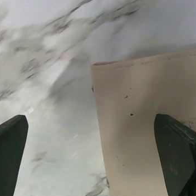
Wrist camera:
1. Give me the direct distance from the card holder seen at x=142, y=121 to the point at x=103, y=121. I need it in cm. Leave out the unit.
2.6
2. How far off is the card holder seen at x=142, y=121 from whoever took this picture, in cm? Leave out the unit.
15.2
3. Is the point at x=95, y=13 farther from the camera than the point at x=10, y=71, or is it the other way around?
point at x=10, y=71
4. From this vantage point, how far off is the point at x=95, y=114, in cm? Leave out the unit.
17.0
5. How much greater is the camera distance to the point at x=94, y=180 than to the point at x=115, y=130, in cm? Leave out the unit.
3.1
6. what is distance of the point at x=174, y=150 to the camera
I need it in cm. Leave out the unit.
11.3
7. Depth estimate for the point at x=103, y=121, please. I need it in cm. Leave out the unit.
16.0
